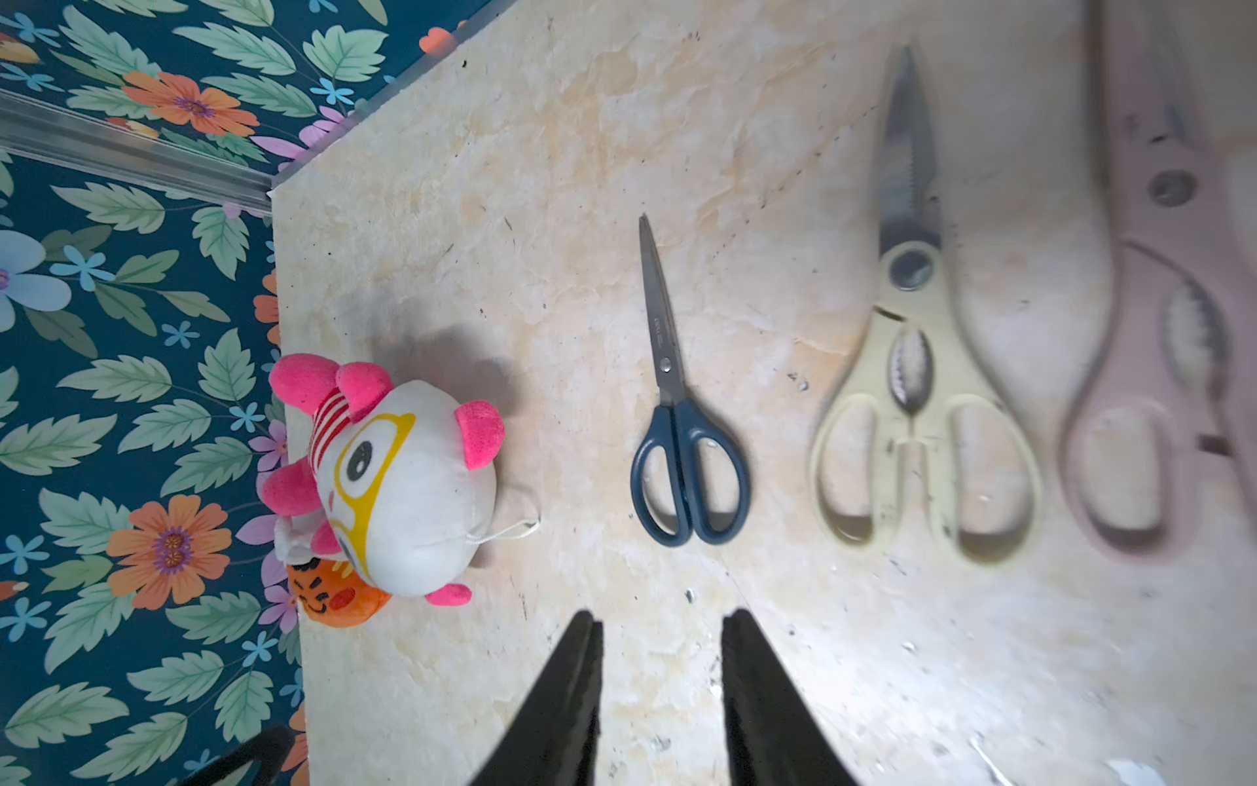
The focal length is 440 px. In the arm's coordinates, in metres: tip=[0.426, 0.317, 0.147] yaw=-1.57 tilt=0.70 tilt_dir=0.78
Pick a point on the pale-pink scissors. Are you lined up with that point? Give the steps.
Pale-pink scissors: pixel (1154, 249)
Spot straight below the gripper: (783, 507)
Gap right in the image: about 0.121 m
Gap up in the image: about 0.096 m
Image right, in the arm's axes = (cos(yaw), sin(yaw)) = (cos(-1.57), sin(-1.57)) = (0.001, -1.000)
Image up, in the arm's axes = (-sin(yaw), cos(yaw)) = (1.000, 0.001)
Move = gap right * image right + gap up * image up = 0.121 * (0.001, -1.000) + 0.096 * (1.000, 0.001) = (0.096, -0.121) m
New position = tip + move = (0.426, 0.317) + (0.096, -0.121) = (0.522, 0.196) m
Distance to move = sqrt(0.096^2 + (-0.121)^2) = 0.154 m
Lined up (within 0.02 m)? 0.154 >= 0.02, so no
